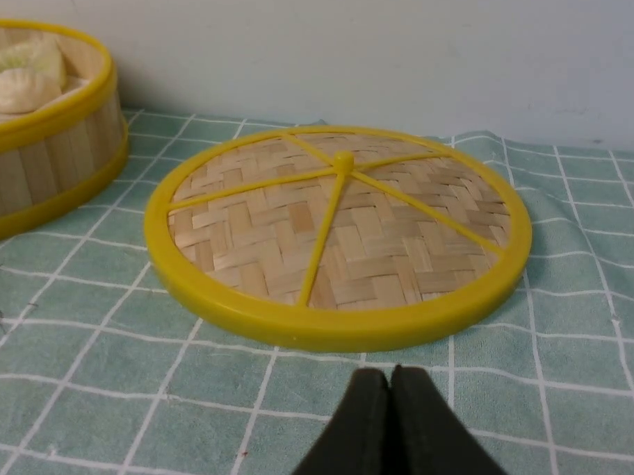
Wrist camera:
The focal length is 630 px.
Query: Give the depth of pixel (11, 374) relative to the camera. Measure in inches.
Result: It's roughly 13.0 inches from the lens.
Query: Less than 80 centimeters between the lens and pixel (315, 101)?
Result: Yes.
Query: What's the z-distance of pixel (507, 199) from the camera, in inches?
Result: 17.6 inches, roughly.
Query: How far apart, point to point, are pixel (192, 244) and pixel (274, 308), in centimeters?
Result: It's about 8.0 centimeters.
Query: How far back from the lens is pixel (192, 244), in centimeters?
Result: Around 39.2 centimeters.
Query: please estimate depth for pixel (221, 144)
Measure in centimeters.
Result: The depth is 51.7 centimeters.
